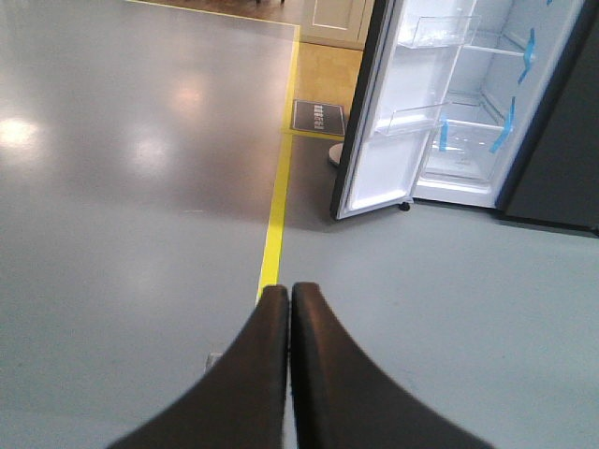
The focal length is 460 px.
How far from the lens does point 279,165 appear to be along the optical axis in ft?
6.761

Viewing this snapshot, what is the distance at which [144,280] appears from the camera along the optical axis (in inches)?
54.11

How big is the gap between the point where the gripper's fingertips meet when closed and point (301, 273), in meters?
1.366

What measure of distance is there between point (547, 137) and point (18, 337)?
5.824 ft

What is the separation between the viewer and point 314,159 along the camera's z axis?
7.057 feet

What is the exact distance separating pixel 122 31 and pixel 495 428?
3565 millimetres

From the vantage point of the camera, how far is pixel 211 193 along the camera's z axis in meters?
1.811

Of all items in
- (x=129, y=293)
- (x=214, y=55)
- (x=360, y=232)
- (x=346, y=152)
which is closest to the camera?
(x=129, y=293)

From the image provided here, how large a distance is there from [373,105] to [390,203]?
47.7 cm

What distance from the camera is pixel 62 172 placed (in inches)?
71.29

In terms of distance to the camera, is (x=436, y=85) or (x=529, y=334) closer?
(x=529, y=334)

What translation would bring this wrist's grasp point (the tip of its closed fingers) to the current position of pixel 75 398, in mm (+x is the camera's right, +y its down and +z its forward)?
(-478, 404, 922)

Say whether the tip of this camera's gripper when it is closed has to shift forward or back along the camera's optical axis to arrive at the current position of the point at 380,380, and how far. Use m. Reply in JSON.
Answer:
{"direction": "back", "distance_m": 0.045}

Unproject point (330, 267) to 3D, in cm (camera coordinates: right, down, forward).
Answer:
(13.7, 20.9, 151.2)

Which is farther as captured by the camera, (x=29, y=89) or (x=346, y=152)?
(x=29, y=89)

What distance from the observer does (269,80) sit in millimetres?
3011

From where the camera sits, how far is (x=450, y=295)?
147.1 cm

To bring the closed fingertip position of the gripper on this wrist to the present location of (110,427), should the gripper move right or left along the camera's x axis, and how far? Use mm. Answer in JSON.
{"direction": "left", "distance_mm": 381}

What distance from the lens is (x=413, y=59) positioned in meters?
1.417

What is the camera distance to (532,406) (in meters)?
1.163

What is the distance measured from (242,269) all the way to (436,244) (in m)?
0.726

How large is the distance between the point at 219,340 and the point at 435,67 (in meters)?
1.073

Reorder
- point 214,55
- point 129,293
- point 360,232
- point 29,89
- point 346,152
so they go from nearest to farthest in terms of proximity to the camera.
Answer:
point 129,293
point 346,152
point 360,232
point 29,89
point 214,55

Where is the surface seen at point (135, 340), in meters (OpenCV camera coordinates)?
(-0.394, 0.348, 1.193)

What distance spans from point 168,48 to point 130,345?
8.787 feet

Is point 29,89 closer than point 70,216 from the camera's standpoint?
No

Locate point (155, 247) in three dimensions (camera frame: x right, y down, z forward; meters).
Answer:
(-0.431, 0.140, 1.500)
